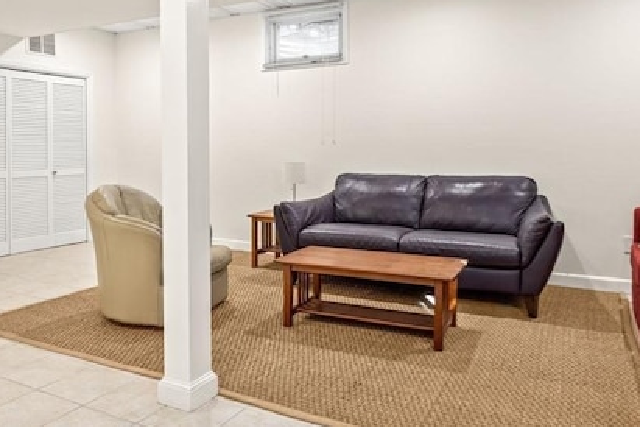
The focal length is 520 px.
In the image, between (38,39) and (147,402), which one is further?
(38,39)

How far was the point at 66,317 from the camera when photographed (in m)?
3.70

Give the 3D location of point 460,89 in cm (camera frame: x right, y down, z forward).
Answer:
(133, -118, 482)

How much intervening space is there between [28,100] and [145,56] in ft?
4.92

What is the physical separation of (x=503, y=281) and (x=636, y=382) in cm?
120

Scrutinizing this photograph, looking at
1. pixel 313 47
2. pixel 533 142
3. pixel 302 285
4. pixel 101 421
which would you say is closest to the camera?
pixel 101 421

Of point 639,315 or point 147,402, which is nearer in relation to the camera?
point 147,402

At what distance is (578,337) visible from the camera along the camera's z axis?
336 centimetres

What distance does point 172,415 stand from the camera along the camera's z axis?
2408mm

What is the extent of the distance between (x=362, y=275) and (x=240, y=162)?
3.17m

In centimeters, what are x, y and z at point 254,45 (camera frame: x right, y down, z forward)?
(-75, -193, 579)

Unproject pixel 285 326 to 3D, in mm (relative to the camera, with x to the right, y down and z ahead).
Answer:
(-227, 738, 3491)

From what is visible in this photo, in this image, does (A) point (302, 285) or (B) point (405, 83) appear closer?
(A) point (302, 285)

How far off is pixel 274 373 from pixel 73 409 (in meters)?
0.96

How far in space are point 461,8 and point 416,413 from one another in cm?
376

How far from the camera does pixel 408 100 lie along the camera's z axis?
16.6 ft

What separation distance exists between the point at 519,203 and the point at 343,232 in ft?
5.00

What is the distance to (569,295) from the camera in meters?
4.31

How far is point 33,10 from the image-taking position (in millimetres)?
4512

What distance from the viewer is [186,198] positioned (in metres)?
2.33

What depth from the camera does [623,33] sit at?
417 centimetres

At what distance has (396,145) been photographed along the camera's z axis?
17.0ft

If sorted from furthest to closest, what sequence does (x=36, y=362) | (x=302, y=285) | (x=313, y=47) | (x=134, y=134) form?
1. (x=134, y=134)
2. (x=313, y=47)
3. (x=302, y=285)
4. (x=36, y=362)
